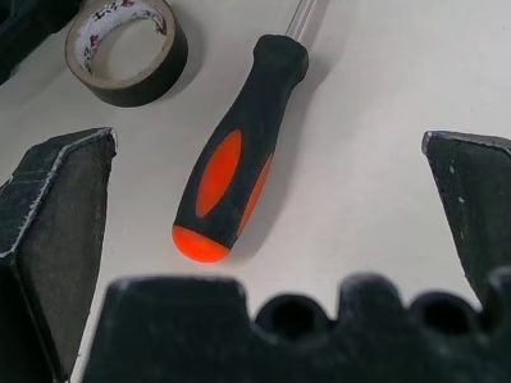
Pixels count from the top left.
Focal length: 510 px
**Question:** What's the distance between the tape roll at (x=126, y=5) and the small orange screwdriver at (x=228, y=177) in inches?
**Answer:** About 3.8 in, straight-line.

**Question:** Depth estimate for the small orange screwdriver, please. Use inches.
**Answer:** Around 7.1 in.

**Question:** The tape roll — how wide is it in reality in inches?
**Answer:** Somewhere near 1.9 in.

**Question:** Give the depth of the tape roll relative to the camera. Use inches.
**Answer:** About 8.9 in.

